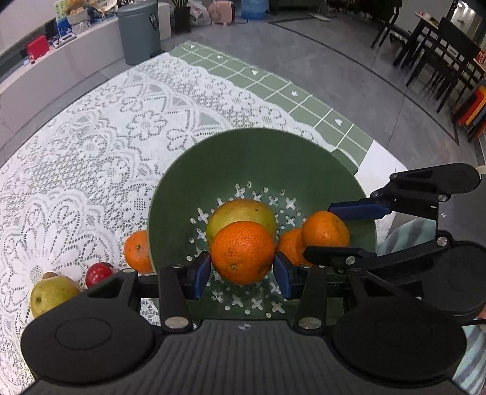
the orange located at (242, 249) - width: 1.7 inches
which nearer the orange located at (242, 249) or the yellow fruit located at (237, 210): the orange
